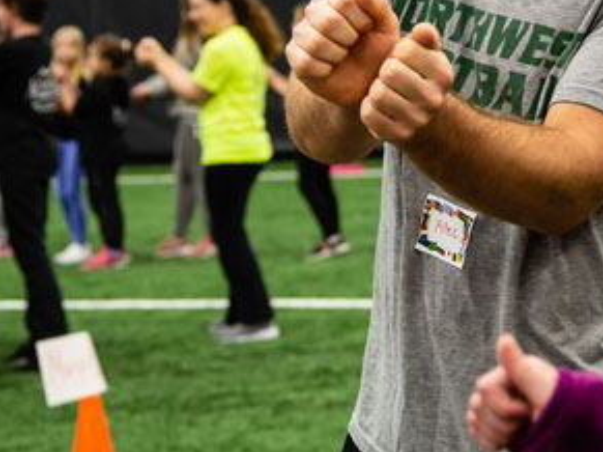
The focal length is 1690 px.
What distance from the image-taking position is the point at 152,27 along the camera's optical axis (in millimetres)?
22490

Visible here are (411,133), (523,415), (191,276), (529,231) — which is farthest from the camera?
(191,276)

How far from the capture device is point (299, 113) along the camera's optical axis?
8.77ft

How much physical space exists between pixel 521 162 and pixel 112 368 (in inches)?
299

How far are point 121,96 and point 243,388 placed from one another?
16.4 ft

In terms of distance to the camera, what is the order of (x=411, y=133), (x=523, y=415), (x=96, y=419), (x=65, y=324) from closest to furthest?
(x=523, y=415)
(x=411, y=133)
(x=96, y=419)
(x=65, y=324)

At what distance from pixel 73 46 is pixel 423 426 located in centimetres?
1146

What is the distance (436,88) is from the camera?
6.85ft

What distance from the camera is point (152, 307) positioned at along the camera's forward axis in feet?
38.7

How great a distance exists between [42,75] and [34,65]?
104 inches

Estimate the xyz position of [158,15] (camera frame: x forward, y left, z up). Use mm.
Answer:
(22472, 1880, 2774)

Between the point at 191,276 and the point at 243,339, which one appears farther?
the point at 191,276

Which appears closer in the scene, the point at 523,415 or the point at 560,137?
the point at 523,415

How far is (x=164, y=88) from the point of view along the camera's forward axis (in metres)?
13.4

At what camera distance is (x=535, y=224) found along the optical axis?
2.40 metres

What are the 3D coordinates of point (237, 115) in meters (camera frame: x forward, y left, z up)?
(10.26, 0.39, 0.67)

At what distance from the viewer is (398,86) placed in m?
2.07

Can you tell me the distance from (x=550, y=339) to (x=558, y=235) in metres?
0.16

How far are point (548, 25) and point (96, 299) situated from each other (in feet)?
32.7

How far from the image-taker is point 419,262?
266 cm

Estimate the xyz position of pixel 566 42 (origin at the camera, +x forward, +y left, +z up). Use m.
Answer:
(2.57, -0.41, 0.28)

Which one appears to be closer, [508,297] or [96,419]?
[508,297]

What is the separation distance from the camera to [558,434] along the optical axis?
5.70 feet
